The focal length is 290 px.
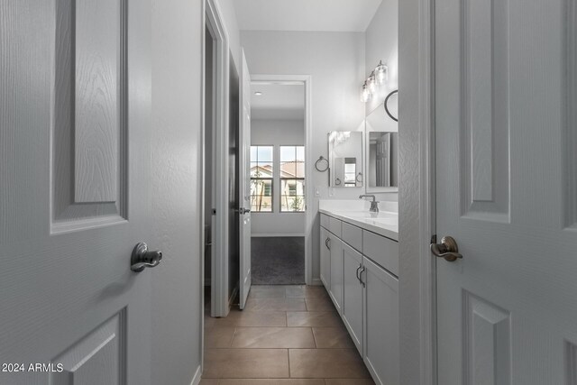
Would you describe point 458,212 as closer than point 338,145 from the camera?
Yes

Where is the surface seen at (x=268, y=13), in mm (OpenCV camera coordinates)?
(-207, -1824, 2955)

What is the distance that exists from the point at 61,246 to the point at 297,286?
2.96 m

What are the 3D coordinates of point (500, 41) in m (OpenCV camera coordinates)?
(0.44, -0.32, 0.60)

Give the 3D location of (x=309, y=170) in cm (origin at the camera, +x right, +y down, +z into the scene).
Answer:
(24, -24, 325)

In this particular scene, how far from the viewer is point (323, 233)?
120 inches

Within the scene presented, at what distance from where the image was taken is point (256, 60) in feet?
10.6

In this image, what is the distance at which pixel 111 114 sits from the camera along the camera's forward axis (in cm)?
56

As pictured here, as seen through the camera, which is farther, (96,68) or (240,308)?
(240,308)

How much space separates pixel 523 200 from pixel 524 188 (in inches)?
0.9

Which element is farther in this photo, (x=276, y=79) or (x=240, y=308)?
(x=276, y=79)

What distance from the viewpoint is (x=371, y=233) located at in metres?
1.48

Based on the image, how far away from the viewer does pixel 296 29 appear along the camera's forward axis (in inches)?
127

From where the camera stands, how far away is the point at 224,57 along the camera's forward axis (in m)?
2.34

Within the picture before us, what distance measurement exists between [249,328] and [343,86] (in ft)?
8.72

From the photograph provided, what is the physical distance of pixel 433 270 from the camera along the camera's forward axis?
0.86 metres

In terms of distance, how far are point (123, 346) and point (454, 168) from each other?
0.88 m

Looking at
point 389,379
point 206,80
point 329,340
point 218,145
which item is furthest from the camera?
point 206,80

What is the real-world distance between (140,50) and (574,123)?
33.7 inches

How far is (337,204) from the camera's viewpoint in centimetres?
322

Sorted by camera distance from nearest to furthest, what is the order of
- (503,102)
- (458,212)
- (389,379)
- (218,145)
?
(503,102) < (458,212) < (389,379) < (218,145)

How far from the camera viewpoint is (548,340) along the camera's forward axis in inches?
19.7

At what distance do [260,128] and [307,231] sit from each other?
182 inches
